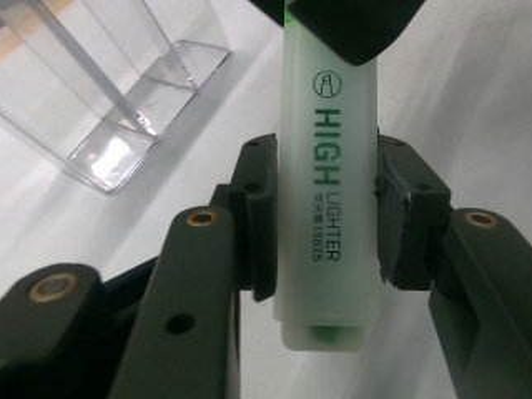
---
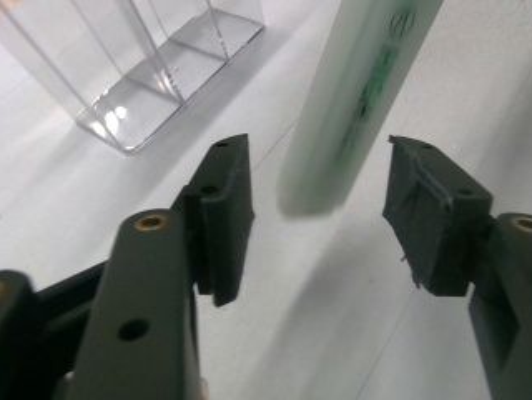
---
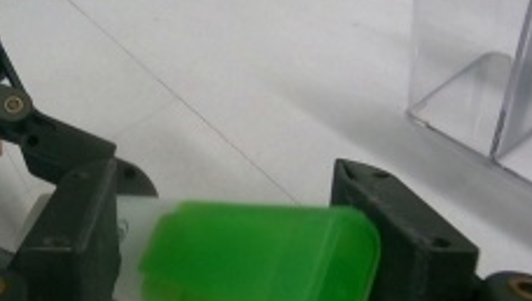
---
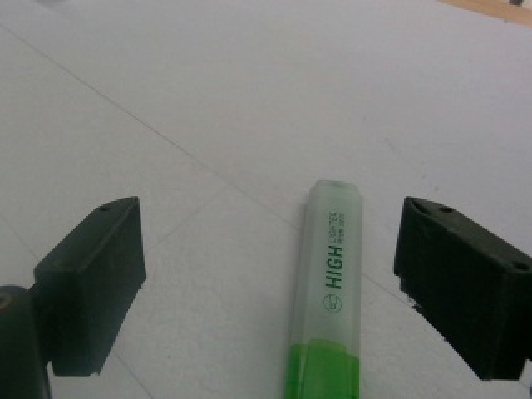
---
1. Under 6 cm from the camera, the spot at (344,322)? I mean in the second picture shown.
no
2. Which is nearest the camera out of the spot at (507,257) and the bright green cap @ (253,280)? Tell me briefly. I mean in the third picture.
The closer one is the bright green cap @ (253,280).
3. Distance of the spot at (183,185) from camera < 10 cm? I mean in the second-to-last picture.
no
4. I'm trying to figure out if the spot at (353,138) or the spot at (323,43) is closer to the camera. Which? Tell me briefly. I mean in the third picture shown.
The spot at (353,138) is closer.
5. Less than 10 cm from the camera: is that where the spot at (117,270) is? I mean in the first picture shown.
no
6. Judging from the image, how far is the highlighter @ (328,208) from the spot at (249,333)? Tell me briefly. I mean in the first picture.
My estimate is 7.6 cm.
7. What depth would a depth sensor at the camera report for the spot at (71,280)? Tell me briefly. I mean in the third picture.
Its depth is about 6.5 cm.
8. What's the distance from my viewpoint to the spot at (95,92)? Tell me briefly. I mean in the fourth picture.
23.4 cm or so.
